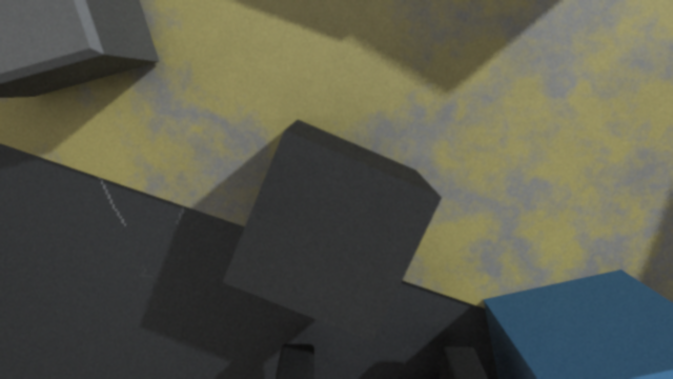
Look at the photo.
**Question:** Moving forward 4.4 centimeters along where it's aimed, does the hand stay short of the point at (428,47)?
(A) Yes (B) No
**Answer:** (B) No

**Question:** What's the along-axis gap between the gripper tips and the point at (496,353)?
(A) 2.3 centimeters (B) 1.1 centimeters (C) 9.1 centimeters (D) 4.5 centimeters
**Answer:** (B) 1.1 centimeters

**Question:** My camera shows the point at (253,76); should I move up or down in this frame to point straight at it?
(A) down (B) up
**Answer:** (B) up

**Question:** Tell me the gap between the fingertips and the cube at (332,230).
(A) 2.9 centimeters (B) 1.8 centimeters (C) 4.5 centimeters
**Answer:** (C) 4.5 centimeters

